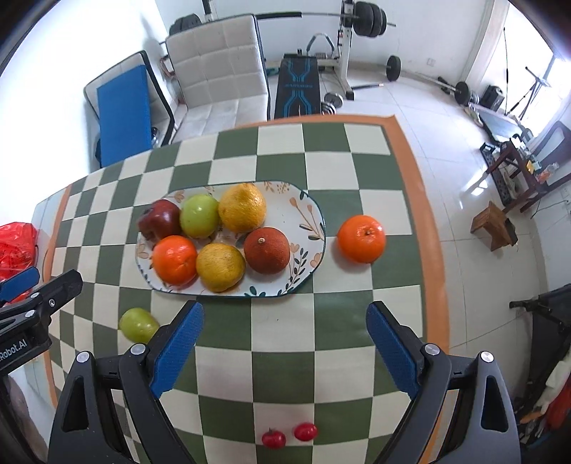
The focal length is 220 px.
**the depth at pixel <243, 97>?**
0.831 meters

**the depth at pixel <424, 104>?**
1.366 meters

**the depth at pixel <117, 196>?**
0.350 meters

